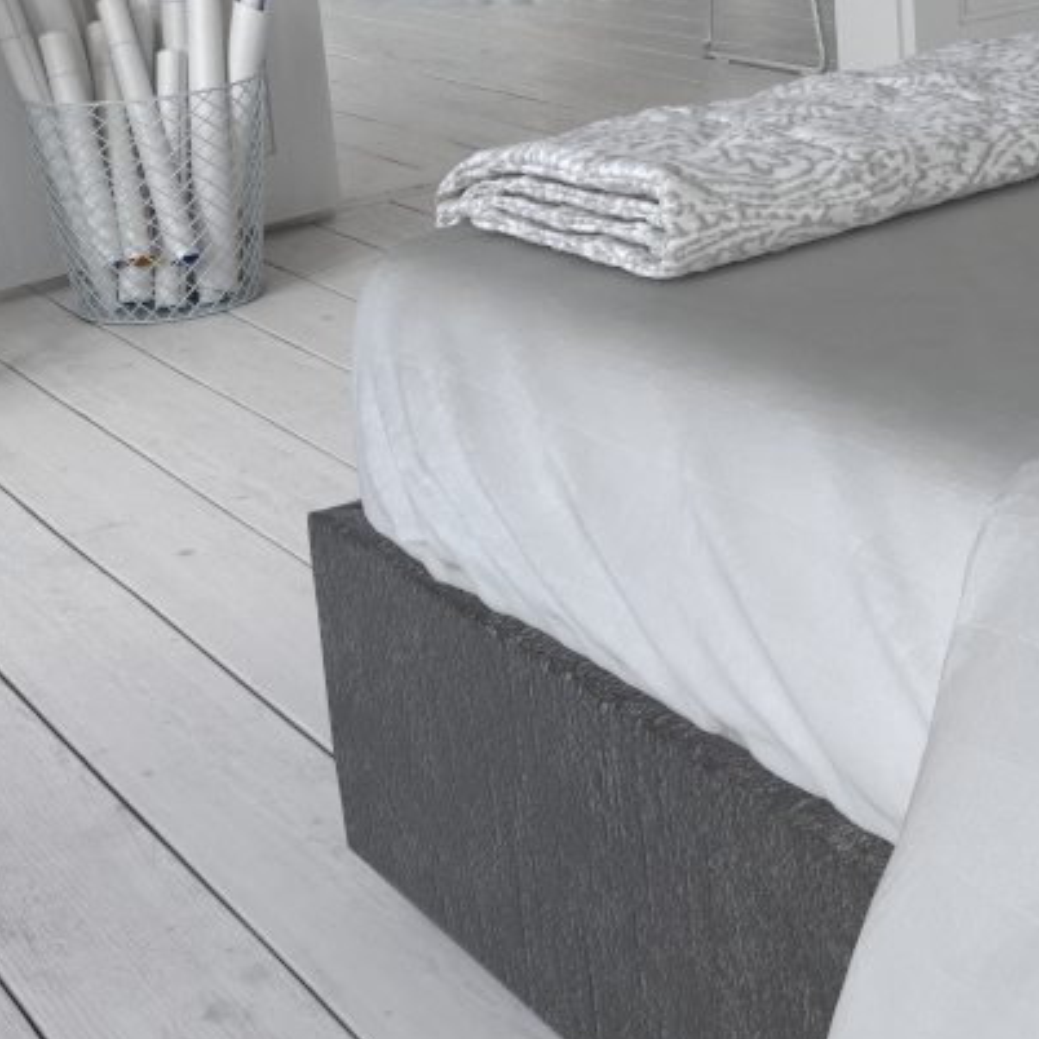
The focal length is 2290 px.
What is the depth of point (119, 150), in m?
3.501
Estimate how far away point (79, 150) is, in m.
3.454
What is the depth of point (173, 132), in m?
3.527
